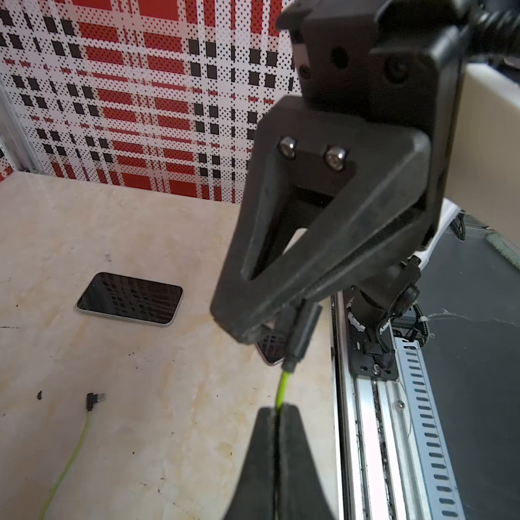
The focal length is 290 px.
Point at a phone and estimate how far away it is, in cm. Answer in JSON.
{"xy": [131, 298], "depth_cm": 46.5}
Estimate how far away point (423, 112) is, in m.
0.084
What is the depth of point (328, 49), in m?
0.094
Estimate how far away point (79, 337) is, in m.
0.422
